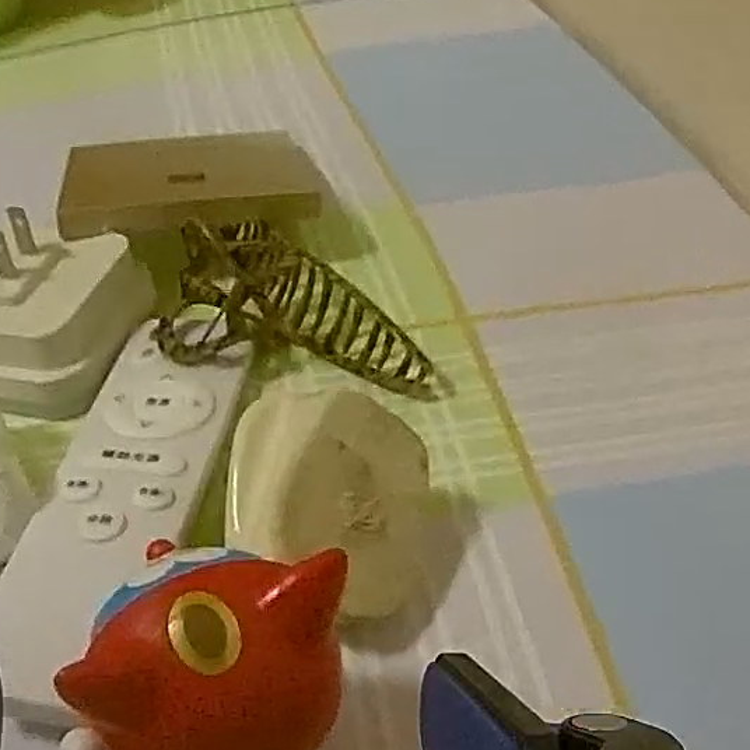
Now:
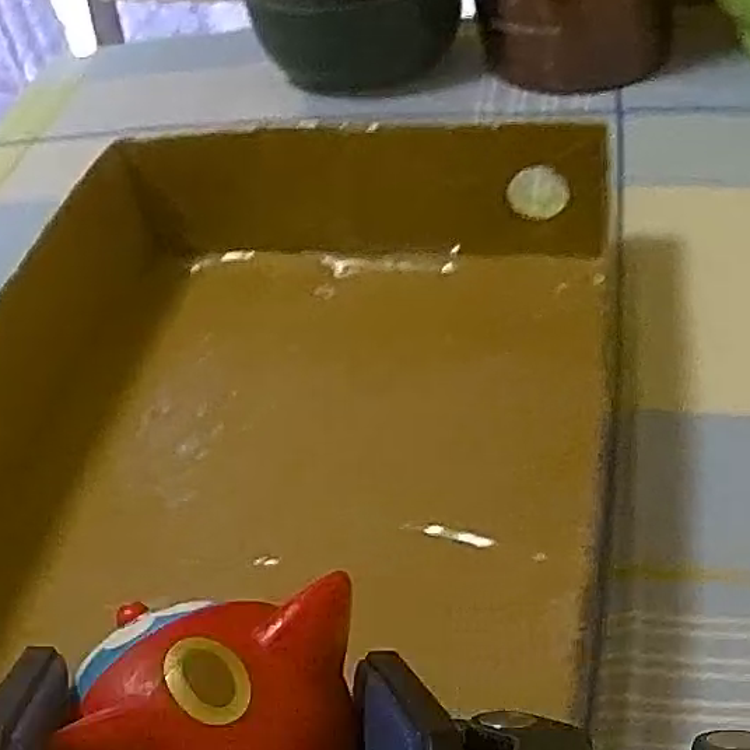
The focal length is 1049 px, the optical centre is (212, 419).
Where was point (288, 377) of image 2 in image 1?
out of view
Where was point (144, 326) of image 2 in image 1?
out of view
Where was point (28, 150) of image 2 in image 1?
out of view
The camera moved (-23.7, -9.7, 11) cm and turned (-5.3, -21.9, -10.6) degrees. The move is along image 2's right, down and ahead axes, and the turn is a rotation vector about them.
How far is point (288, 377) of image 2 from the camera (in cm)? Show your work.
Match in image 1: out of view, so can't triangulate
Depth ≈ 40.2 cm
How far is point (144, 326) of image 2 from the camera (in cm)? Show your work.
Match in image 1: out of view, so can't triangulate
Depth ≈ 44.5 cm
